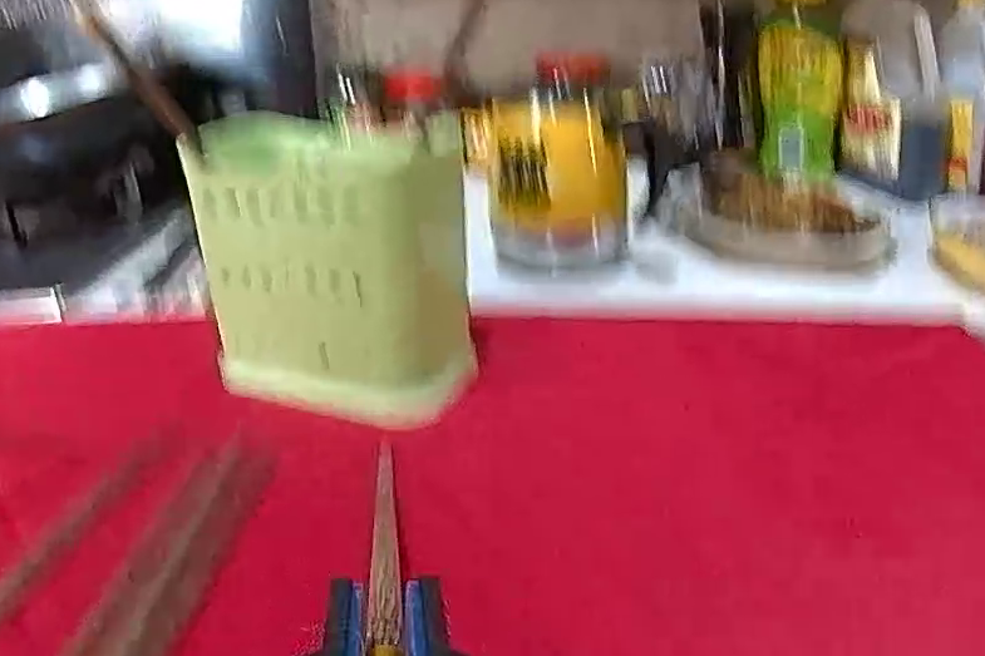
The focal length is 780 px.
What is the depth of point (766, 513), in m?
0.298
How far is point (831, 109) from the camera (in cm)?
68.9
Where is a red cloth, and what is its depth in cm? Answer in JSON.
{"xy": [819, 565], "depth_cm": 26.8}
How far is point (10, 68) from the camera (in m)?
0.896
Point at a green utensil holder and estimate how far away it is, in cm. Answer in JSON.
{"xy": [331, 236], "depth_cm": 36.1}
